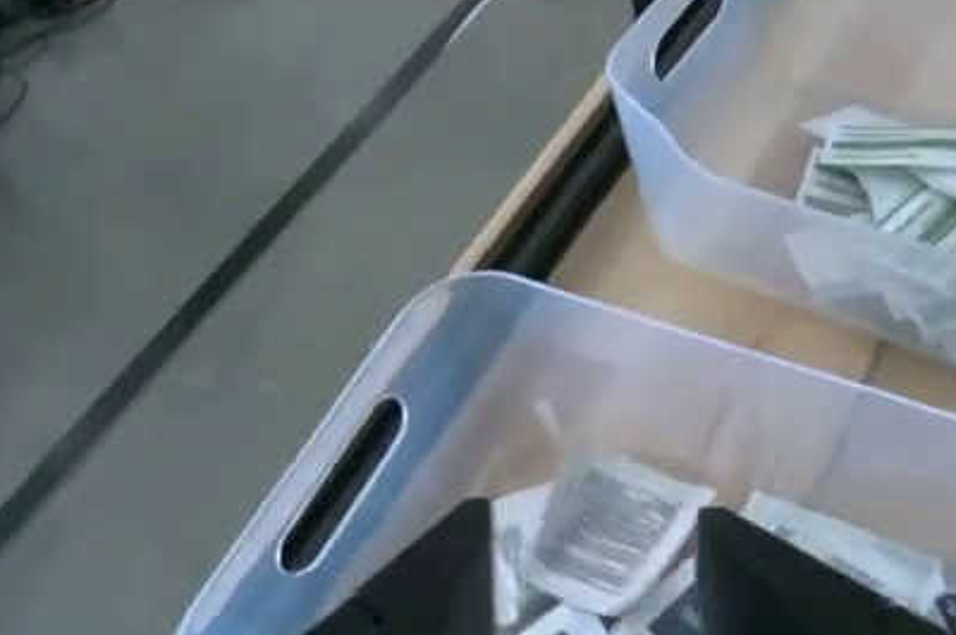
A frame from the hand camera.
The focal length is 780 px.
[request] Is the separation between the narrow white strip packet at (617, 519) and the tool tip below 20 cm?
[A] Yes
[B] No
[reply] [A]
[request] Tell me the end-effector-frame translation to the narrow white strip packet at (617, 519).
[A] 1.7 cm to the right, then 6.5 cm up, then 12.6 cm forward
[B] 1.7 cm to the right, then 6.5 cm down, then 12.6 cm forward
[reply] [B]
